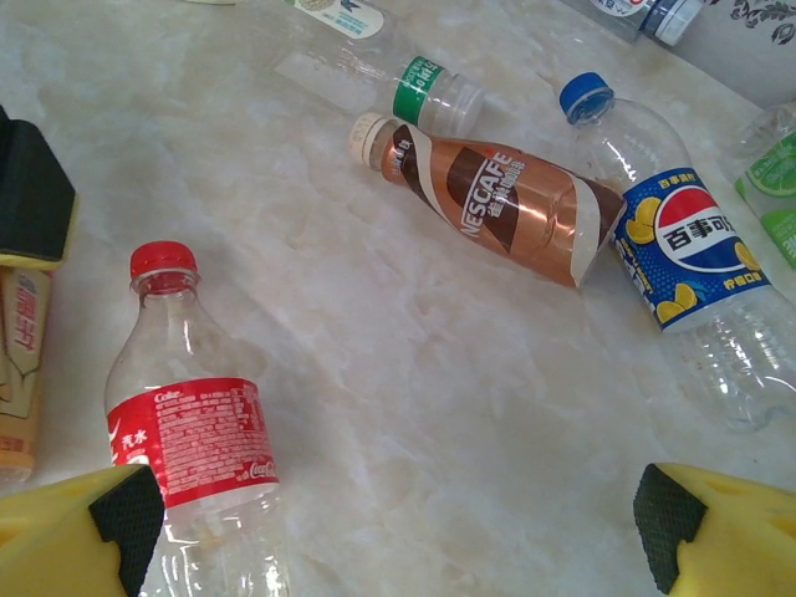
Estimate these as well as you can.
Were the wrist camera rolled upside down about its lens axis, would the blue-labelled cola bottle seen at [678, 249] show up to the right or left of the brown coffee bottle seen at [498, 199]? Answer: left
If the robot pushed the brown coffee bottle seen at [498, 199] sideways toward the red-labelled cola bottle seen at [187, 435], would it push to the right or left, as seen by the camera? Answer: left
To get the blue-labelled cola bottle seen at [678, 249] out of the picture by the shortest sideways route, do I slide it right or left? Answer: right
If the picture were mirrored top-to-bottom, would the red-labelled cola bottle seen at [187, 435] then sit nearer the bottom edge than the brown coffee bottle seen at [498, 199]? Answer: no
